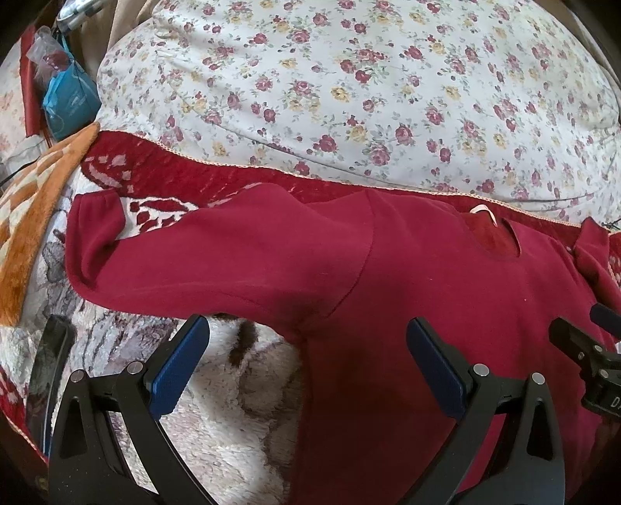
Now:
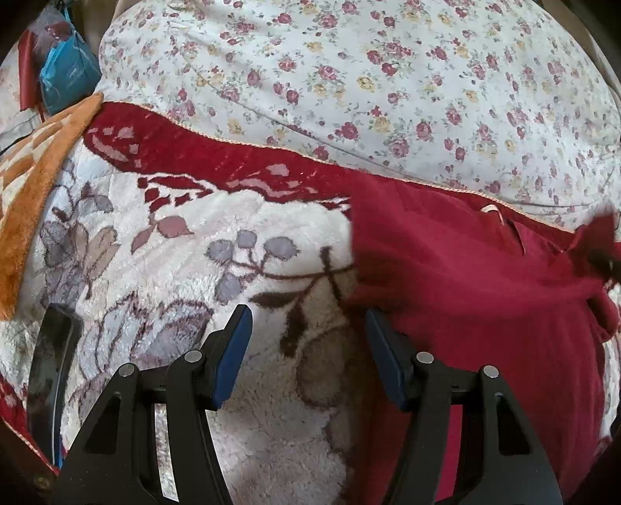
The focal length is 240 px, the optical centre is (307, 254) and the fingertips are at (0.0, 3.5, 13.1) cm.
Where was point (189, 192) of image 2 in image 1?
[174, 214]
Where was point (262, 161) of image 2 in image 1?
[243, 180]
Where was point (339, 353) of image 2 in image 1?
[283, 366]
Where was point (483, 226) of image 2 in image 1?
[469, 229]
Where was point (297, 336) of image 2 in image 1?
[246, 347]
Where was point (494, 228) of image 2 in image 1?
[483, 229]
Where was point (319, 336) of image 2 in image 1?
[266, 348]
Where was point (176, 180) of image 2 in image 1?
[164, 204]
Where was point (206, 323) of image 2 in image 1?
[170, 332]
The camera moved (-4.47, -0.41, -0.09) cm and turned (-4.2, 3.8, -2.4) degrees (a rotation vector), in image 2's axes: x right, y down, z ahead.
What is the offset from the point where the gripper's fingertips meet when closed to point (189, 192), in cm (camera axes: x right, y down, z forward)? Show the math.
Match in image 1: (174, 214)
Lens distortion: too large to triangulate
Depth by eye ≈ 26.0 cm
Right of the camera ≈ -14.4 cm
Down from the camera ≈ -7.6 cm
Offset = (right, down, depth) - fingertips = (-14.4, -7.6, 26.0) - (0.0, 3.5, 13.1) = (-14.4, -11.1, 12.9) cm
Between the fingers? no
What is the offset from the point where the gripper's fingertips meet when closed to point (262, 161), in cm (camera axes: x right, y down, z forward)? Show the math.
Match in image 1: (243, 180)
Lens distortion: small
Corrected for the turn = (243, 180) rotated by (4.2, -3.8, 2.4) degrees = (227, 155)
Parallax in x = 227 - 262 = -35 px
Pixels from centre = 227 - 307 = -80 px
Depth = (focal length * move right - pixels from centre * move ahead) / parallax = (240 * (-4.47) - (-80) * (-0.09)) / (-35) = (-1072.8 - 7.2) / (-35) = -1080 / (-35) = 30.9 cm
Right of the camera ≈ -6.2 cm
Down from the camera ≈ -12.9 cm
Offset = (right, down, depth) - fingertips = (-6.2, -12.9, 30.9) - (0.0, 3.5, 13.1) = (-6.2, -16.4, 17.8) cm
Between the fingers? no
